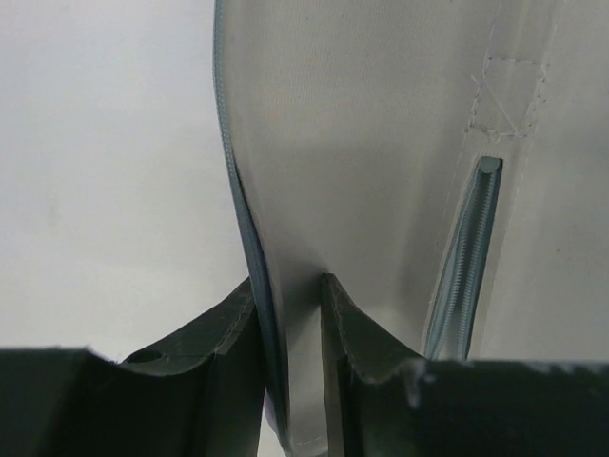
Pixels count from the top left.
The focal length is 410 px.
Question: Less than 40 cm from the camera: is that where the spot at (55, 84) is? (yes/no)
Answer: yes

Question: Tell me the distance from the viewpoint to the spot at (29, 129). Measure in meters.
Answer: 0.156 m, roughly.

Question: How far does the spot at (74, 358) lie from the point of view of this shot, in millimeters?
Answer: It's 36 mm away.

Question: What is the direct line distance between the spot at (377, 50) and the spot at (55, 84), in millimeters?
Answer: Around 112 mm.

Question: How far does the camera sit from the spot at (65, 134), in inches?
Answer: I'd estimate 6.1 in.

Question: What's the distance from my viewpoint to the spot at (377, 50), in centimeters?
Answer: Somewhere near 11.5 cm.

